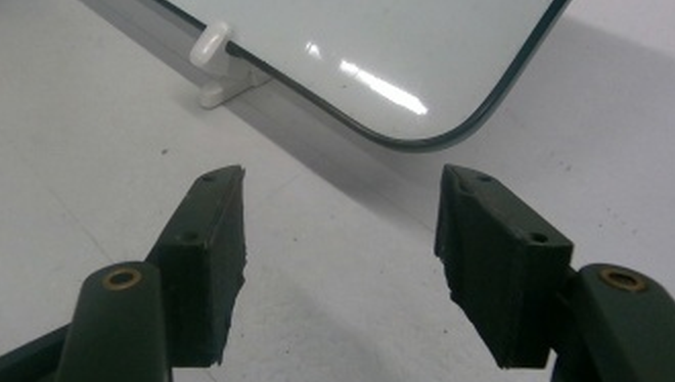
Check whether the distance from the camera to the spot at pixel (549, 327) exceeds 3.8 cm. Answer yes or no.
yes
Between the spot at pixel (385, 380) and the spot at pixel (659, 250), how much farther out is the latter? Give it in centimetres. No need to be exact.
~4 cm
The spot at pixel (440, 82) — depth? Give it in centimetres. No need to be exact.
~16 cm
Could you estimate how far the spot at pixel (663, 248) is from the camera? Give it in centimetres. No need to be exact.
~18 cm
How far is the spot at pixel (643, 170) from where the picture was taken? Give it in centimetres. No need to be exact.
~20 cm
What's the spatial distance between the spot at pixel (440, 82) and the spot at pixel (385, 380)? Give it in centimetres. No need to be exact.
~10 cm
